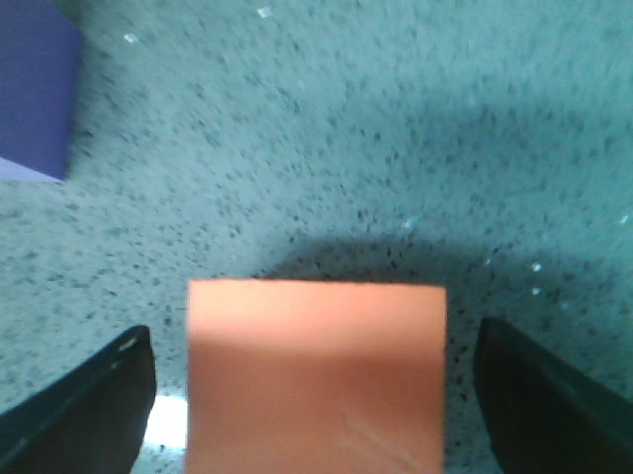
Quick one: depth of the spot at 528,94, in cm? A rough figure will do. 17 cm or so.
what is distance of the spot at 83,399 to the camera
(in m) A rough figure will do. I'd say 0.08 m.
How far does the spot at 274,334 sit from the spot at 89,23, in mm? I'd say 158 mm.
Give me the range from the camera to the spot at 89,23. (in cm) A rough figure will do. Roughly 20 cm.
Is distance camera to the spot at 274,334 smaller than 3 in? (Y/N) N
